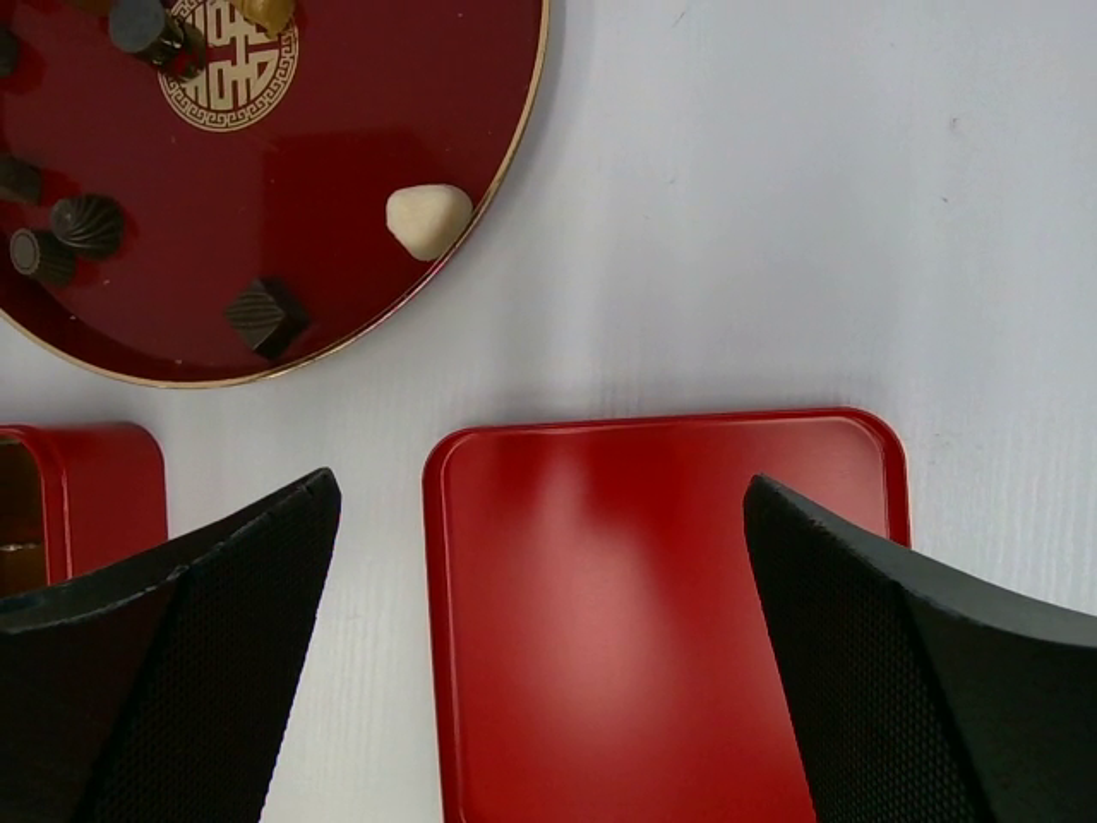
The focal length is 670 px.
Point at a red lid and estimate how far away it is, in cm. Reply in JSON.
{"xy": [607, 684], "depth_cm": 26.9}
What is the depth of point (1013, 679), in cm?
6.4
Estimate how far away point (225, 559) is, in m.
0.10
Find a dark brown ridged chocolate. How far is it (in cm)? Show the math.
Location: (89, 223)
Endpoints: (87, 196), (87, 256)
Apparent size = 256 − 196 = 60 px
Actual size ≈ 2.6 cm
Depth = focal length × actual size / apparent size = 670 × 2.6 / 60 = 29.0 cm
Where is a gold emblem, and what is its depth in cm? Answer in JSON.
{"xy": [249, 72], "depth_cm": 29.3}
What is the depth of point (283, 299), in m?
0.28
